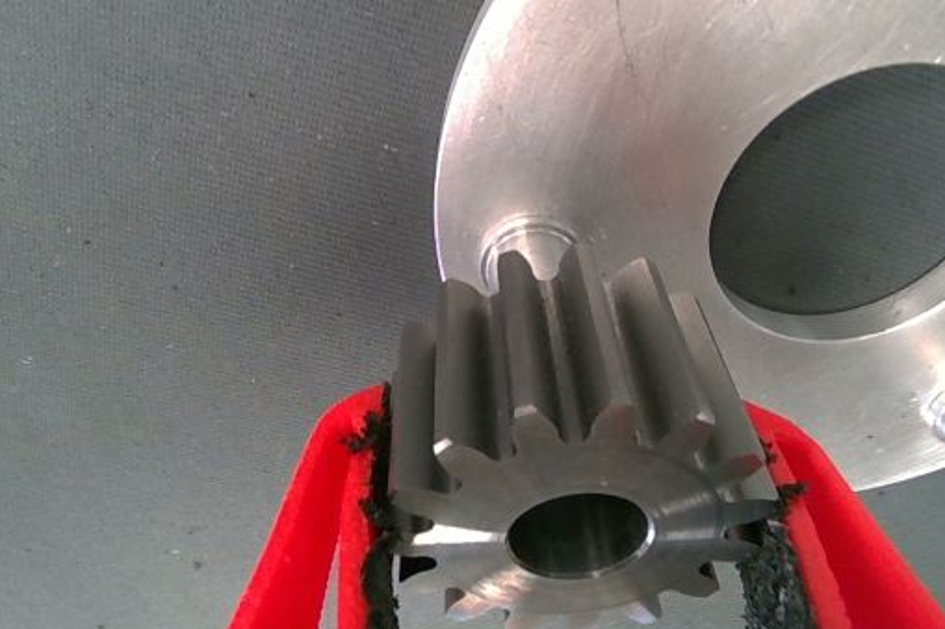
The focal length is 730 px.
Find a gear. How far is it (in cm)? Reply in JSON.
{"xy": [578, 461], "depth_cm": 7.1}
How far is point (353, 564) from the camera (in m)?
0.07
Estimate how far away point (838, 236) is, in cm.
12.4
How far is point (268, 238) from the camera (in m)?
0.12
